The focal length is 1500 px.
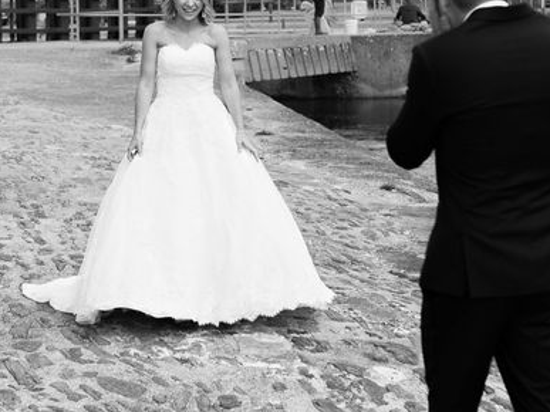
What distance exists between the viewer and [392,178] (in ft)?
50.3

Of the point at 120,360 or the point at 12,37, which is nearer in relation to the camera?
the point at 120,360

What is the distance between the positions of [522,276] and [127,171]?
3.65m

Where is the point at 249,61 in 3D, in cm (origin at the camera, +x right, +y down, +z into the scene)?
(-52, -293, 3049)

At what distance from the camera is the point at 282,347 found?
7470 mm

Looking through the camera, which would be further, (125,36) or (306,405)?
(125,36)

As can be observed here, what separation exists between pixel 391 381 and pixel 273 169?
7774 mm

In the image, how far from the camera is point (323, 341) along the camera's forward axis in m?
7.65

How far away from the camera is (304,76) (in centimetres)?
3327

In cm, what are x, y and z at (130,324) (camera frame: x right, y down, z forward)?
(-74, 61, 776)

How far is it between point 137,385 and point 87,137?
30.5ft

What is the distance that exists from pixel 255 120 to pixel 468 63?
1553 cm

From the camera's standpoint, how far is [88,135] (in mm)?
16040

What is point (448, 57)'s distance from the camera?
4.46 metres

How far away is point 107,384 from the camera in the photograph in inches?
269

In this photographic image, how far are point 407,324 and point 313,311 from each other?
551 millimetres

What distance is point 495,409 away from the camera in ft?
22.0

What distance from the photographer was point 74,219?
10.8 meters

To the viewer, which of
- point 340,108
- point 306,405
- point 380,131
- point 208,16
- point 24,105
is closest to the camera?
point 306,405

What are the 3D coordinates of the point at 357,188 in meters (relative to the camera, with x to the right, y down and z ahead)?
(0.79, -0.17, 14.32)

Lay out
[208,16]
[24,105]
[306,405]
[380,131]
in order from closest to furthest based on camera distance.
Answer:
1. [306,405]
2. [208,16]
3. [24,105]
4. [380,131]

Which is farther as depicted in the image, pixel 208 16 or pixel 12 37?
pixel 12 37

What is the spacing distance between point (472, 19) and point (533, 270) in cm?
78
